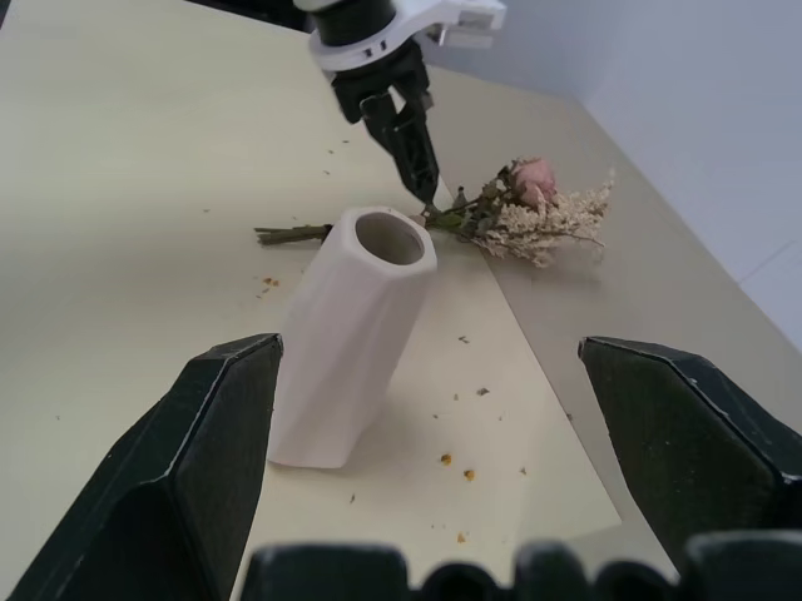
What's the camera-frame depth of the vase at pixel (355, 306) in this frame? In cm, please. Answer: Estimated at 20.0 cm.
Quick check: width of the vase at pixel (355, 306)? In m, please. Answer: I'd say 0.055 m.
